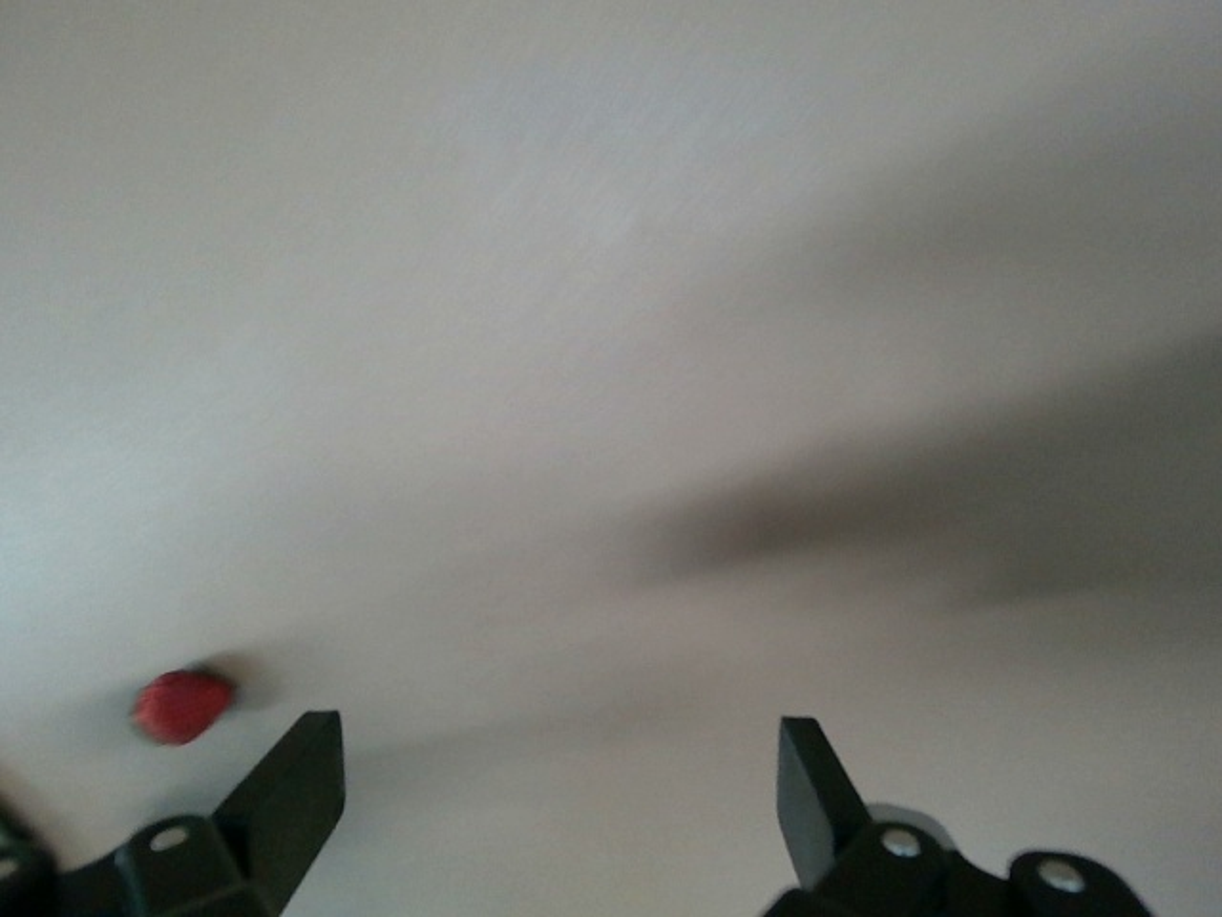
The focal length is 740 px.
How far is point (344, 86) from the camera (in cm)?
22.5
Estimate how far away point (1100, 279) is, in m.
0.18
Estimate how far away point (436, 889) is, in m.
0.34
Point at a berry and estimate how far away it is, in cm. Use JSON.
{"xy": [182, 705], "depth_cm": 32.1}
